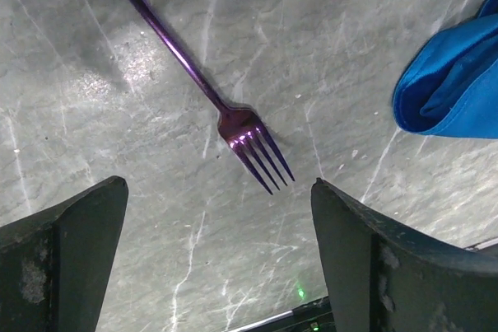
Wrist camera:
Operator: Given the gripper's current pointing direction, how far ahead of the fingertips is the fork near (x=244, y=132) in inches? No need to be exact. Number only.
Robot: 2
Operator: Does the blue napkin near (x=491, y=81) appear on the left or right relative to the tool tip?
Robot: right
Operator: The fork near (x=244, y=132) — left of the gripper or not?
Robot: no
